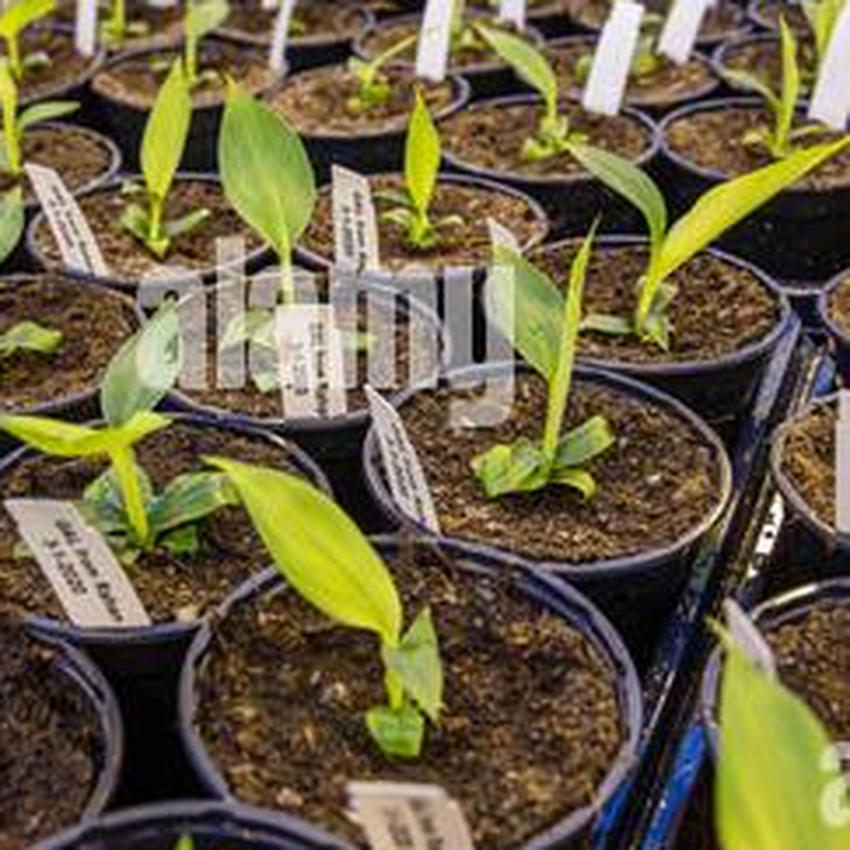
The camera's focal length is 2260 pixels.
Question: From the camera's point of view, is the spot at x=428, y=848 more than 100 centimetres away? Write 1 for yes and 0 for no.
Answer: 0

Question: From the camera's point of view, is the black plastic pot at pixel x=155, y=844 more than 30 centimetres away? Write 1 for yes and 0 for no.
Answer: 1

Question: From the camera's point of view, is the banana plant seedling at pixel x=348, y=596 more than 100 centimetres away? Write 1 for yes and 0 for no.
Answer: 0

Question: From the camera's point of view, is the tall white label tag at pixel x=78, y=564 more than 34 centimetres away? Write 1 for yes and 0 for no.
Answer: 1

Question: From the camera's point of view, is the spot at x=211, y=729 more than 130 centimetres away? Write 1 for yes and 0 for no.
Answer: 0

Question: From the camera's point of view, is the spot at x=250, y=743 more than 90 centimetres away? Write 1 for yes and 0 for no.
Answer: 0

